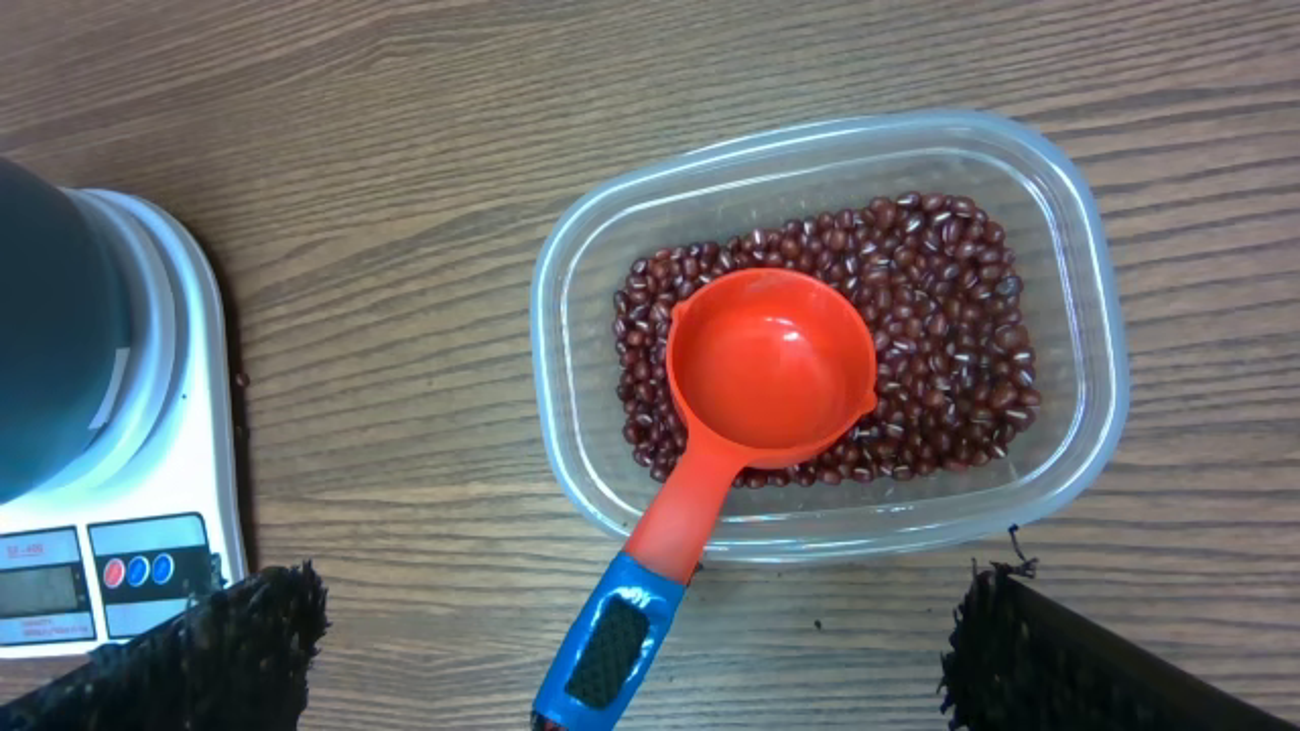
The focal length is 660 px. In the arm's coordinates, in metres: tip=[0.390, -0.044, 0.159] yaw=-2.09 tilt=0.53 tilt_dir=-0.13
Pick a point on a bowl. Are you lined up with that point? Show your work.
Bowl: at (764, 179)
Where the gripper would land: (718, 505)
Gap right in the picture ≈ 0.014 m
Gap up in the picture ≈ 0.095 m
Picture right, in the arm's axes = (cos(yaw), sin(yaw)) = (cos(-2.09), sin(-2.09)) = (-0.496, -0.868)
Picture up, in the arm's axes = (-sin(yaw), cos(yaw)) = (0.868, -0.496)
Move = gap right × picture right + gap up × picture up = 0.014 × (-0.496, -0.868) + 0.095 × (0.868, -0.496) = (0.076, -0.059) m
Goal = tip + move = (0.390, -0.044) + (0.076, -0.059) = (0.466, -0.103) m
Distance to move = √(0.076² + (-0.059)²) = 0.096 m
Lined up (within 0.02 m)? 0.096 ≥ 0.02, so no
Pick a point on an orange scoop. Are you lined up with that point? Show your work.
Orange scoop: at (768, 338)
Where the gripper would land: (718, 505)
Gap right in the picture ≈ 0.013 m
Gap up in the picture ≈ 0.050 m
Picture right, in the arm's axes = (cos(yaw), sin(yaw)) = (cos(-2.09), sin(-2.09)) = (-0.496, -0.868)
Picture up, in the arm's axes = (-sin(yaw), cos(yaw)) = (0.868, -0.496)
Move = gap right × picture right + gap up × picture up = 0.013 × (-0.496, -0.868) + 0.050 × (0.868, -0.496) = (0.037, -0.036) m
Goal = tip + move = (0.390, -0.044) + (0.037, -0.036) = (0.427, -0.080) m
Distance to move = √(0.037² + (-0.036)²) = 0.052 m
Lined up (within 0.02 m)? 0.052 ≥ 0.02, so no
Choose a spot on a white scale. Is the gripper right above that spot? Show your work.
White scale: at (118, 537)
Where the gripper would land: (718, 505)
Gap right in the picture ≈ -0.284 m
Gap up in the picture ≈ -0.035 m
Picture right, in the arm's axes = (cos(yaw), sin(yaw)) = (cos(-2.09), sin(-2.09)) = (-0.496, -0.868)
Picture up, in the arm's axes = (-sin(yaw), cos(yaw)) = (0.868, -0.496)
Move = gap right × picture right + gap up × picture up = -0.284 × (-0.496, -0.868) + (-0.035) × (0.868, -0.496) = (0.110, 0.264) m
Goal = tip + move = (0.390, -0.044) + (0.110, 0.264) = (0.500, 0.220) m
Distance to move = √(0.110² + 0.264²) = 0.286 m
Lined up (within 0.02 m)? 0.286 ≥ 0.02, so no
